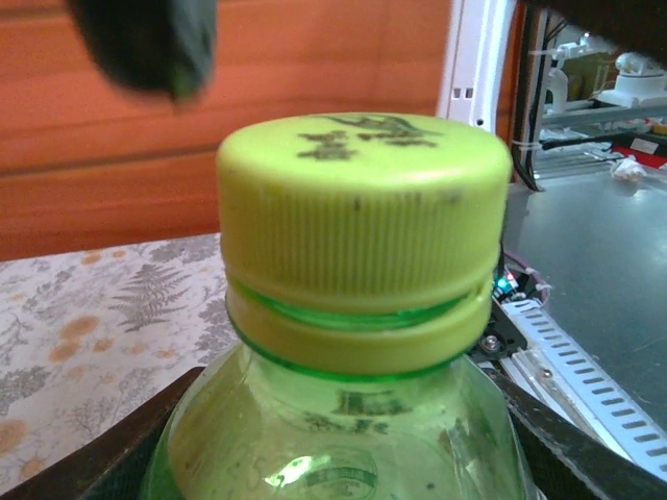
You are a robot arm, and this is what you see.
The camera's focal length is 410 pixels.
How far does the camera sit from the green bottle at (344, 417)? Roughly is fine.
about 66 mm

How far does the camera sit from the yellow-green cap at (360, 208)? Roughly is fine.
about 52 mm

How far does the camera sit from the point at (193, 423)? Roughly is fine.
about 74 mm

How far does the camera sit from the point at (133, 157)? Roughly is fine.
about 625 mm

How far does the camera sit from the point at (632, 385)? Roughly is fine.
about 331 mm

How far does the camera sit from the point at (520, 288)? Roughly is fine.
about 458 mm

